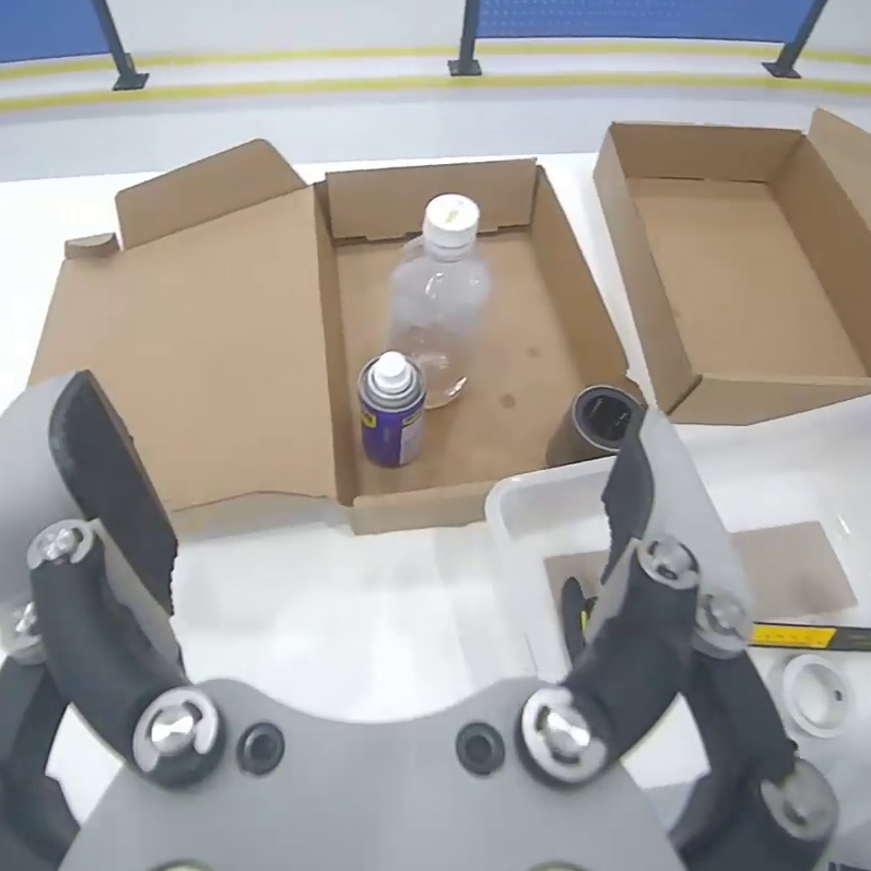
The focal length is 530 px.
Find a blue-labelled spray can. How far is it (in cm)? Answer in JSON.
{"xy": [396, 418], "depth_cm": 33.8}
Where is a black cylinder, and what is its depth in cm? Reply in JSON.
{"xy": [596, 422], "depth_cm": 35.4}
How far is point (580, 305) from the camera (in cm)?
44.0
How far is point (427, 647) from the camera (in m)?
0.341
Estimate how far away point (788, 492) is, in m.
0.388
